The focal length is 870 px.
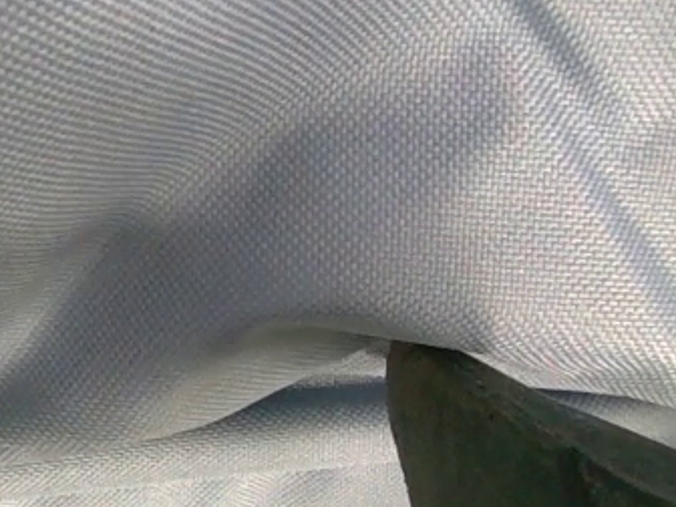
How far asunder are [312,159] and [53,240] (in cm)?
3.6

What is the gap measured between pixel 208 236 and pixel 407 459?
0.051m

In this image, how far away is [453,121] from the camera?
0.381 ft

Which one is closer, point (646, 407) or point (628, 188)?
point (628, 188)

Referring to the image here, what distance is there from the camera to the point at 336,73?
0.108m

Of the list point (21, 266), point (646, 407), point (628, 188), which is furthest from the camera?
point (646, 407)

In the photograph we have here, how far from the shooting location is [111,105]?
0.097m

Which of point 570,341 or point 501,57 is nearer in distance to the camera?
point 501,57

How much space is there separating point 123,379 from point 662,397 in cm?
9.0

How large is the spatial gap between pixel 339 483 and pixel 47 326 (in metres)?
0.085

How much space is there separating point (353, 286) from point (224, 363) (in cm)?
2.4

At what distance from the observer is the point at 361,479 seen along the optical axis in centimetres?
18.7

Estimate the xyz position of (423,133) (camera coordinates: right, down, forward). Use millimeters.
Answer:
(10, -15, 116)

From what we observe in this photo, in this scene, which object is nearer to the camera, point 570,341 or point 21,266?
point 21,266

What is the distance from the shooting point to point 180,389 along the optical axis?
0.133m

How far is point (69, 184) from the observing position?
0.104m

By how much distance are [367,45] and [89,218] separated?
0.134 ft

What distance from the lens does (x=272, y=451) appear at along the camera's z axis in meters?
0.161

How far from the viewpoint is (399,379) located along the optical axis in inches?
5.72

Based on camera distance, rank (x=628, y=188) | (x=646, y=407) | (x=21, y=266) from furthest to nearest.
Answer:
(x=646, y=407)
(x=628, y=188)
(x=21, y=266)

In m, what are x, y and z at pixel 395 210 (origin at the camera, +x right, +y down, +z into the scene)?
(0.007, -0.006, 0.120)

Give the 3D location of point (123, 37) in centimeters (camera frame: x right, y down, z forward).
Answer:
(-2.3, -2.3, 9.1)

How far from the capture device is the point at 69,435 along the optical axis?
13.5 cm
